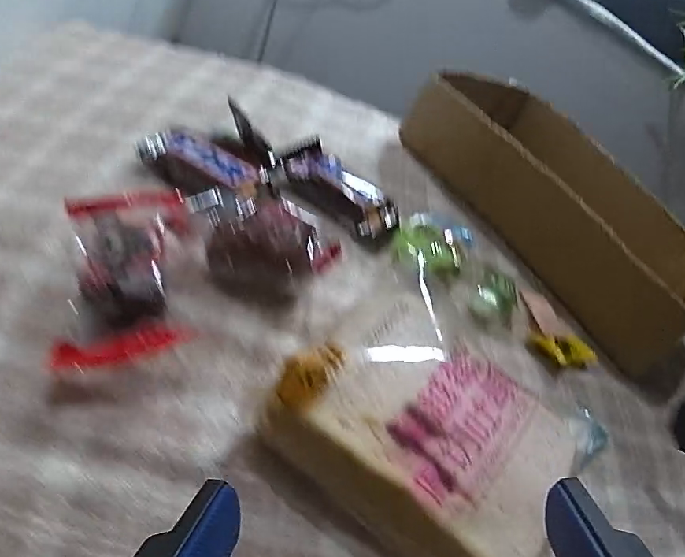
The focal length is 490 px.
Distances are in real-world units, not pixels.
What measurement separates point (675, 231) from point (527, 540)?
350 mm

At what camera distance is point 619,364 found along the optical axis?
0.27 metres

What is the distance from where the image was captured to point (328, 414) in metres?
0.14

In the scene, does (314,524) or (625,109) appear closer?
(314,524)

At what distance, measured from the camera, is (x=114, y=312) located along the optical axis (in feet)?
0.54

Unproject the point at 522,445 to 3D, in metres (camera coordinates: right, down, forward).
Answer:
(0.062, 0.057, 0.152)

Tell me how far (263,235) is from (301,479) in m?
0.10

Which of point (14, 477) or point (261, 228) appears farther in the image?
point (261, 228)

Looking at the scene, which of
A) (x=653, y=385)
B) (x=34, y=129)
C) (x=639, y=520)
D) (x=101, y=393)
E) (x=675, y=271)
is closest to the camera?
(x=101, y=393)

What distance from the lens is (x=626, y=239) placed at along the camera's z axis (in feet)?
1.29

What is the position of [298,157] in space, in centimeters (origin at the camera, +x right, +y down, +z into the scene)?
(-2.6, -7.1, 27.7)

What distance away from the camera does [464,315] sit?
25.4 cm

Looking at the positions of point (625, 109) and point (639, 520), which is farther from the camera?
point (625, 109)

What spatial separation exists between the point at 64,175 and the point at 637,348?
1.137 feet

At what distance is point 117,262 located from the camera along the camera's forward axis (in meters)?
0.16

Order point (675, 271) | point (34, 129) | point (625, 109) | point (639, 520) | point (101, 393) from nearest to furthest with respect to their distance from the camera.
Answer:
point (101, 393), point (639, 520), point (34, 129), point (675, 271), point (625, 109)

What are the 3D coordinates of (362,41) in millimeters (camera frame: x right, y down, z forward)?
(23, -384, 717)

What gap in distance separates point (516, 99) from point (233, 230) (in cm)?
35.1

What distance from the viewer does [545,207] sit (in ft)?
0.93

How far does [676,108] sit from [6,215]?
94.7 centimetres

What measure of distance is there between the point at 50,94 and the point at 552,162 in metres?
0.43

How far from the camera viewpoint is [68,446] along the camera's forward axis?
0.442 feet

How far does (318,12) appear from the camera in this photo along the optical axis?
690 mm
